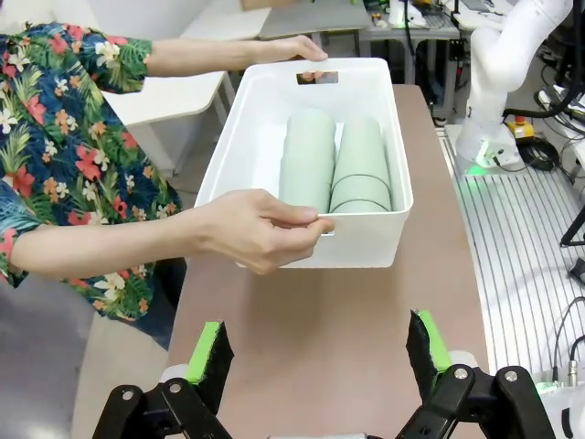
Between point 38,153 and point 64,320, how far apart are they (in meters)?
1.833

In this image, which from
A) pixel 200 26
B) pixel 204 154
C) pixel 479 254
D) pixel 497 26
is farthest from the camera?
pixel 204 154

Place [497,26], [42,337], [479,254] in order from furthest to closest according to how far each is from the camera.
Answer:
[42,337] → [497,26] → [479,254]

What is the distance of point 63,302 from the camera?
1.822 meters

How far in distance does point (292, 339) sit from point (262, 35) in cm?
168.1

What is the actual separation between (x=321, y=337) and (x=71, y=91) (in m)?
0.657

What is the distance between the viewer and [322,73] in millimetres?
559

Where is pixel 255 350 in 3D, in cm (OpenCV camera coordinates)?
(-7.1, 22.8, 57.5)

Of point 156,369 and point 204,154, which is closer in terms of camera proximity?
point 156,369

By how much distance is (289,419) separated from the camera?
492 millimetres

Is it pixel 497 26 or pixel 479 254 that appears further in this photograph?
pixel 497 26

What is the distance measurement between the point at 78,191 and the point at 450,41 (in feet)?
6.736

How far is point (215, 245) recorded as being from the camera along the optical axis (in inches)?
13.06

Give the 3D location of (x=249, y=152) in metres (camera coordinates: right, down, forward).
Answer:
(-0.078, -0.126, 0.556)

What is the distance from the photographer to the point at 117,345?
5.214 feet

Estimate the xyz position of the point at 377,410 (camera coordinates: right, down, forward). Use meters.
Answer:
(0.136, 0.302, 0.476)

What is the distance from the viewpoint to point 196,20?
2110 millimetres

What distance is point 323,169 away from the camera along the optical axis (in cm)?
47.0

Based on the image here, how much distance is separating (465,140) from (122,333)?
187.3 cm

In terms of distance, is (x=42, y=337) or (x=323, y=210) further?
(x=42, y=337)

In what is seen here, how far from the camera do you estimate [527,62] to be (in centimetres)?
58.3

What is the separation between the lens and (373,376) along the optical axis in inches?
20.16

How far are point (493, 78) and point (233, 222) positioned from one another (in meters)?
0.732
